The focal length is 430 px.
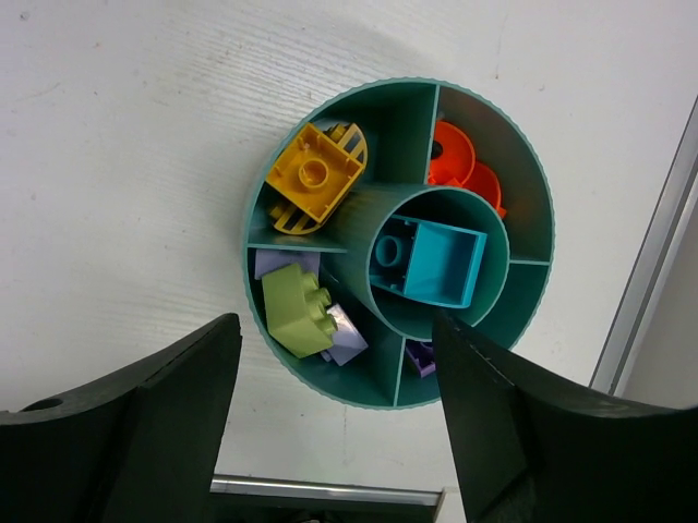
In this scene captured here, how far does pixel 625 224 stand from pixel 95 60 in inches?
14.82

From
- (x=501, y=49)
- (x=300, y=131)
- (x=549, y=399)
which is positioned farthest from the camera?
(x=501, y=49)

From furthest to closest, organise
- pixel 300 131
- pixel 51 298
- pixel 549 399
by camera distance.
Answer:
pixel 51 298, pixel 300 131, pixel 549 399

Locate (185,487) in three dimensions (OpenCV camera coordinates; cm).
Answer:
(-3.8, 5.2, 9.9)

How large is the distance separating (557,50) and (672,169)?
14.9 centimetres

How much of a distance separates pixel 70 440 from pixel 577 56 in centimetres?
35.1

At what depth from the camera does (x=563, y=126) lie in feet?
0.998

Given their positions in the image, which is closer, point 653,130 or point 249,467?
point 249,467

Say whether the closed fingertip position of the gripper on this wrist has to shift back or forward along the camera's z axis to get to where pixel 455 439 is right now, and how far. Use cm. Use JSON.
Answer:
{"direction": "back", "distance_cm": 3.0}

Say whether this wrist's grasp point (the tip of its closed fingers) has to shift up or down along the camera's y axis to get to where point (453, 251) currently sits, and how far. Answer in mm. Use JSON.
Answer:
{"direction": "up", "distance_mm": 25}

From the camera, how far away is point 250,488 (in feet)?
0.987

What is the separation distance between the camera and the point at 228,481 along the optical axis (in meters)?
0.290

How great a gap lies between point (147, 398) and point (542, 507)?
72 mm

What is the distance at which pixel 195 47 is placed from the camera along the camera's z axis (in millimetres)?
231

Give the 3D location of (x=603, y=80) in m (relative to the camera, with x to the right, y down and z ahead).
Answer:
(0.181, -0.133, 0.306)

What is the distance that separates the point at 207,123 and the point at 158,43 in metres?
0.046

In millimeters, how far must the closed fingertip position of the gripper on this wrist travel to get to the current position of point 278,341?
51

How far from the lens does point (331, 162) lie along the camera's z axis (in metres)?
0.188

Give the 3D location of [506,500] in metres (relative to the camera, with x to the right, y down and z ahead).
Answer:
(0.029, 0.045, 0.081)

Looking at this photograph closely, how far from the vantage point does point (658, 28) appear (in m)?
0.310

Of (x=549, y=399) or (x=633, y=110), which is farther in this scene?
(x=633, y=110)

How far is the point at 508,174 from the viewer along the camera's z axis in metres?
0.218

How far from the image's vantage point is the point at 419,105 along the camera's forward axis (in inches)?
7.40

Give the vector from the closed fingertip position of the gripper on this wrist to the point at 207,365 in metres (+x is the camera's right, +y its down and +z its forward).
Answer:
(-0.033, 0.008, -0.035)

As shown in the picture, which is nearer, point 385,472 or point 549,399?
point 549,399

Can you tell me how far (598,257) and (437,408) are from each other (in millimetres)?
173

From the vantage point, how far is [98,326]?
0.246 metres
